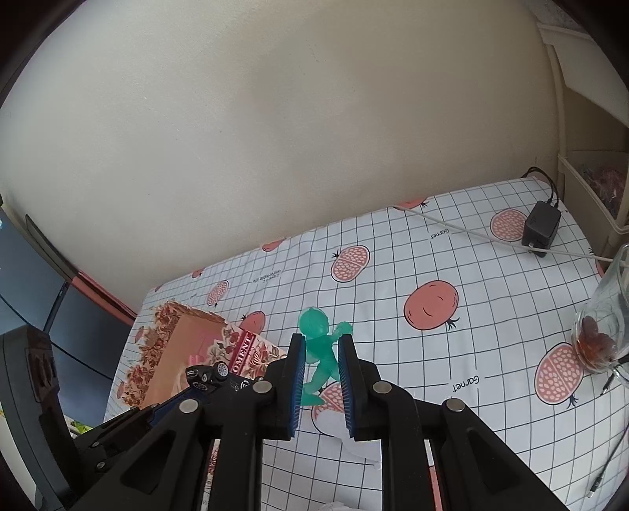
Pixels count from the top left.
how much further is the spot at pixel (201,224) than the spot at pixel (164,179) from the cam
I need it in inches. Tell me briefly. -> I'd say 4.3 inches.
Tell me the distance between the camera and the spot at pixel (400,107). I need it in inches. Tell me briefly. -> About 11.9 inches from the camera.
From the spot at pixel (164,179), how far is the spot at pixel (485,274) in inches? Tell me briefly. -> The distance is about 25.9 inches.
The spot at pixel (485,274) is how far from the camera in inches? Tell me briefly. -> I'd say 9.7 inches.
Which of the spot at pixel (292,281) and the spot at pixel (414,326) is at the front, depth-wise? Tell me briefly. -> It's the spot at pixel (414,326).
